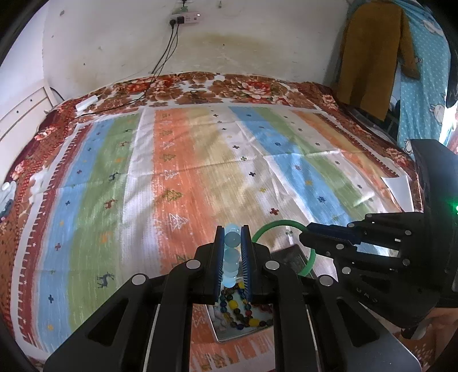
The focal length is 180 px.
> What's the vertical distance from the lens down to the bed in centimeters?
27 centimetres.
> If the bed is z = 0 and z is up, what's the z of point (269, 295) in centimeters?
20 centimetres.
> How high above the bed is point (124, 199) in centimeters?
0 centimetres.
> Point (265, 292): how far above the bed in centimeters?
20 centimetres.
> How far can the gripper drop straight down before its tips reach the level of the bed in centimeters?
15 centimetres.
